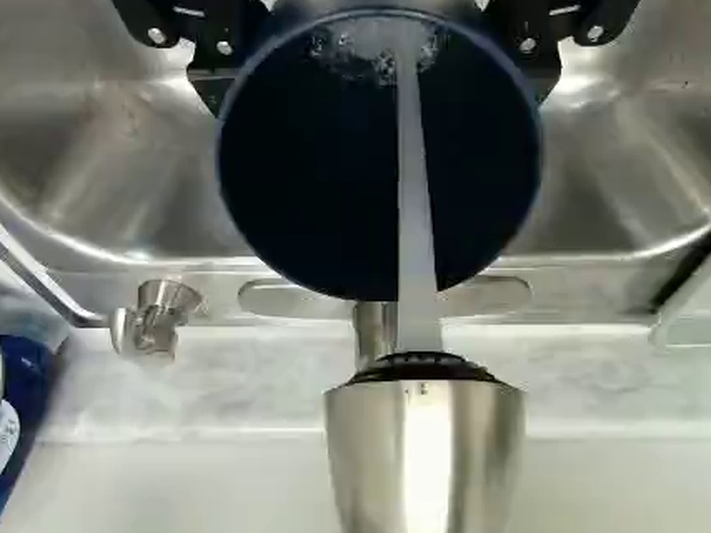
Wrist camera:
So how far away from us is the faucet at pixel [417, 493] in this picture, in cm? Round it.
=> 9 cm
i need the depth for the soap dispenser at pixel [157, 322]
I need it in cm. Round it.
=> 32 cm
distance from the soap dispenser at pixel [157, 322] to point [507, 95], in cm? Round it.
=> 31 cm
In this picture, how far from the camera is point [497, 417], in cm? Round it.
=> 9 cm
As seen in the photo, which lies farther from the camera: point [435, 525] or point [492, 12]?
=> Point [492, 12]
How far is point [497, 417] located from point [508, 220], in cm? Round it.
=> 5 cm
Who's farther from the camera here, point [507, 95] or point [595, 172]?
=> Point [595, 172]
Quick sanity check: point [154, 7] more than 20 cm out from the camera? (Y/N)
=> N
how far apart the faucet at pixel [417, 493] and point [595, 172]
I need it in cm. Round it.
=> 34 cm
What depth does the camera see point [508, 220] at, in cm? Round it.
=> 11 cm
